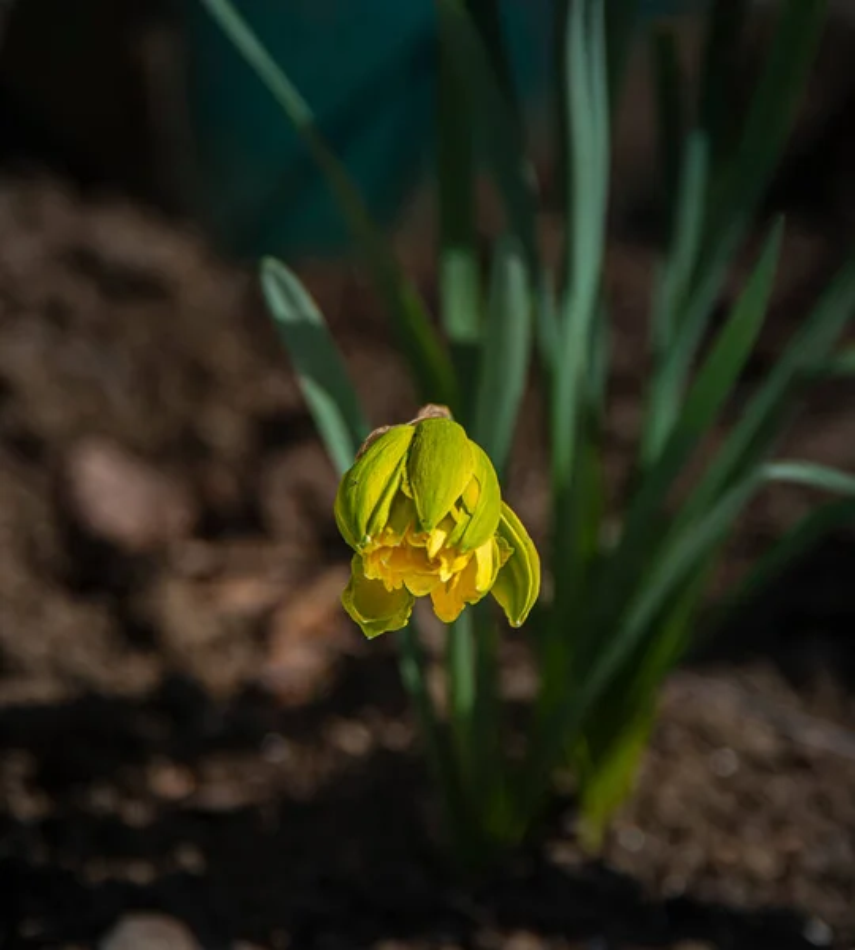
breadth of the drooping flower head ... 4.7 centimetres
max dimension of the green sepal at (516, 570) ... 2.5 centimetres
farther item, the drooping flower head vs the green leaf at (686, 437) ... the green leaf
